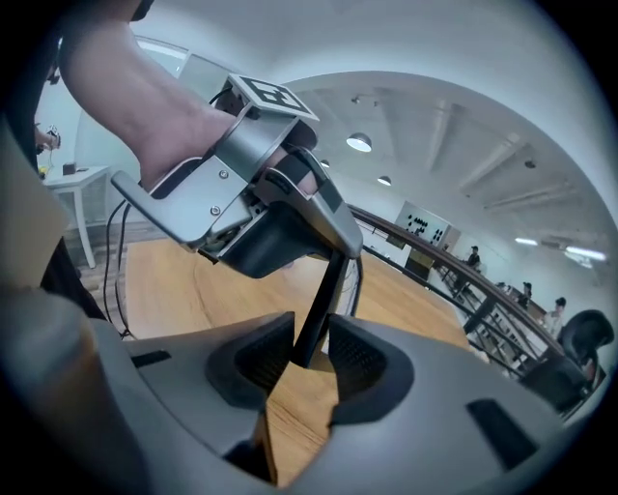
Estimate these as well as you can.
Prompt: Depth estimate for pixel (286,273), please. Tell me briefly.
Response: Around 411 mm.

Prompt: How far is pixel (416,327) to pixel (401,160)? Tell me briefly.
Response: My estimate is 5582 mm.

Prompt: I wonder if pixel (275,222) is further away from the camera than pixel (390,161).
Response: No.

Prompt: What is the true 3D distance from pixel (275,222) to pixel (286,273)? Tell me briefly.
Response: About 304 mm.

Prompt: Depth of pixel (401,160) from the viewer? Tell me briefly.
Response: Approximately 4104 mm.

